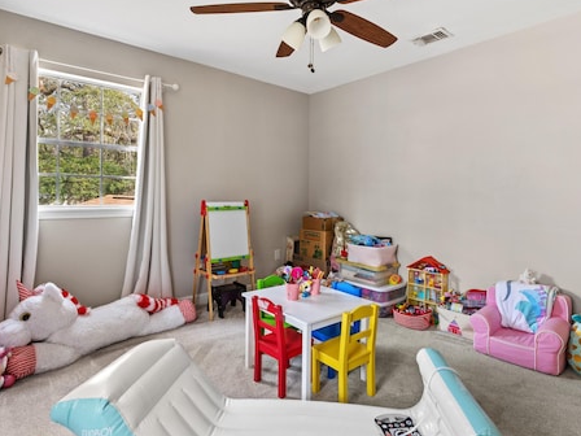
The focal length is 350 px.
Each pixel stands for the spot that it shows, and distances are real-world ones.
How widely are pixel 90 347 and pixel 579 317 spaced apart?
370 centimetres

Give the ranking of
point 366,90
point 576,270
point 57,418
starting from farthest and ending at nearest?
point 366,90
point 576,270
point 57,418

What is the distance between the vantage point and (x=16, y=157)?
2.83 meters

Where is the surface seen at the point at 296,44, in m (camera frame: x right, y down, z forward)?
(0.04, -1.01, 1.96)

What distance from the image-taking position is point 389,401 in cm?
217

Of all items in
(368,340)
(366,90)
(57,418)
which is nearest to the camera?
(57,418)

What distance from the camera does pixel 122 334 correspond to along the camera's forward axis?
3.02 meters

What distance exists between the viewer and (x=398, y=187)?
3852mm

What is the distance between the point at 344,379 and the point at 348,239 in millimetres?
2320

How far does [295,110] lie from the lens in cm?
473

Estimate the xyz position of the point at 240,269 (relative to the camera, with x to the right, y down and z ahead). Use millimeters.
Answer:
(-537, 549, 3927)

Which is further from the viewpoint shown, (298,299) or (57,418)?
(298,299)

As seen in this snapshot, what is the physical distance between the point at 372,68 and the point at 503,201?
1.99m

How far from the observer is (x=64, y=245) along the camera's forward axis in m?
3.20

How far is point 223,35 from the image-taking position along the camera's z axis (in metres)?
3.10

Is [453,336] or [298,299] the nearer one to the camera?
[298,299]

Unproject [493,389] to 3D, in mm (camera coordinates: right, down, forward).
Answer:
(1333, 1114, 2292)

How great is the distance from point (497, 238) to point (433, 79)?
5.58 ft

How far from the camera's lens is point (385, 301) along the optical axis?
3.64 m

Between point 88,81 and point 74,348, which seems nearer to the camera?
point 74,348

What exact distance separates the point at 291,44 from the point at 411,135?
218cm

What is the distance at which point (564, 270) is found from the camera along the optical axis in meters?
2.72

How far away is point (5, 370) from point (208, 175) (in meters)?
2.34
